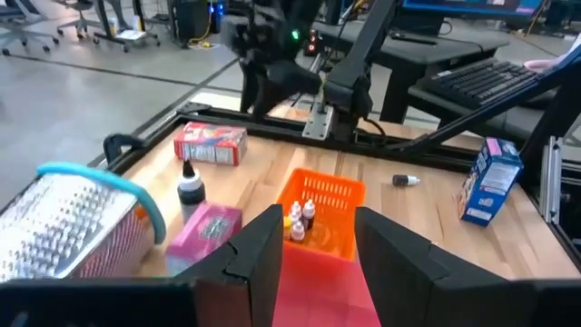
**The box at 497,167, length end to end?**
Maybe 0.134m.

**I'm curious how wide the box at 497,167 is.**
0.063m wide.

